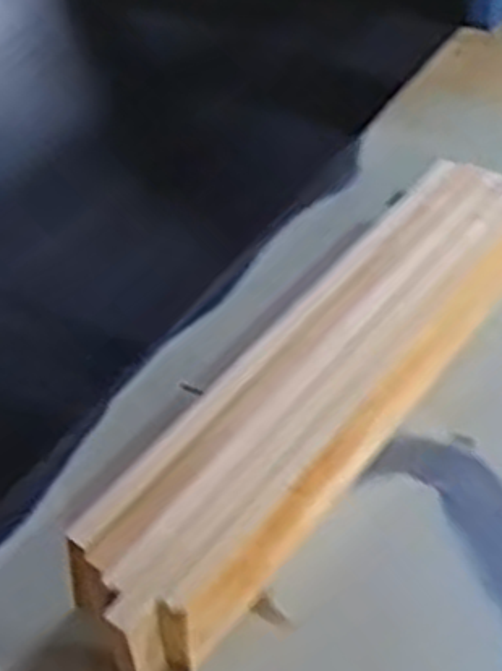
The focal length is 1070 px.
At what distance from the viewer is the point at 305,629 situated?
66.5 cm

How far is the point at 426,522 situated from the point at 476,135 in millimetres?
477

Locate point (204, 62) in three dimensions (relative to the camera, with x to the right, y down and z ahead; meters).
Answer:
(-0.059, -0.348, 1.341)

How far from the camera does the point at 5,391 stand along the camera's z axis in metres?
0.979

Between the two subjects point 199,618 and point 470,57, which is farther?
point 470,57

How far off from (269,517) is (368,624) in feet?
0.297

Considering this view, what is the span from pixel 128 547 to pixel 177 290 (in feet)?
1.268

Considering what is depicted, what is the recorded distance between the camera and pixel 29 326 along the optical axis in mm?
982

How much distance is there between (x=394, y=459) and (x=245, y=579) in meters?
0.163

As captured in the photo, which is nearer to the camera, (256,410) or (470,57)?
(256,410)

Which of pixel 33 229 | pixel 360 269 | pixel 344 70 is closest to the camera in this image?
pixel 360 269

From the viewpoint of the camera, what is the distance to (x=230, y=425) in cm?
70.5

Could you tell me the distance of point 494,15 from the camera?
4.068 feet

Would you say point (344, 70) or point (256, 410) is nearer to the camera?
point (256, 410)

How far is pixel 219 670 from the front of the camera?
2.136 feet

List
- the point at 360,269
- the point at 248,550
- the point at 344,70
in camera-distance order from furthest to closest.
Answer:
the point at 344,70 → the point at 360,269 → the point at 248,550

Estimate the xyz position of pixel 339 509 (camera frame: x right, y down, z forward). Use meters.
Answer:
(0.058, 0.115, 0.720)

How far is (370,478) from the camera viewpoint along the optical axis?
73.9cm

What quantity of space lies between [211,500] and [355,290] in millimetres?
215

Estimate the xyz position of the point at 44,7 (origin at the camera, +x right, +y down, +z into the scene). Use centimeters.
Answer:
(-29.8, -47.3, 150.4)

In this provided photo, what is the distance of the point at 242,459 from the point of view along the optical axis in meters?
0.685

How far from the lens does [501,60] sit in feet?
3.861

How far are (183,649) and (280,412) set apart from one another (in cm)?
16.3
